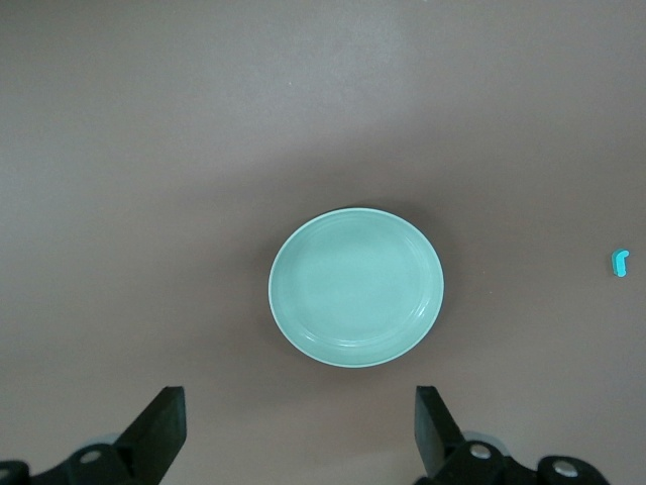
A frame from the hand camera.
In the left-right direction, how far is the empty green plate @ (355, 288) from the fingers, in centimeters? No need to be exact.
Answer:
Probably 4 centimeters right.
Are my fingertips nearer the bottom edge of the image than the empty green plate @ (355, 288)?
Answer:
Yes.
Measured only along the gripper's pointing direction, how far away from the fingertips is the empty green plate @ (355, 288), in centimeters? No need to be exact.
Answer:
30 centimeters from the fingertips.
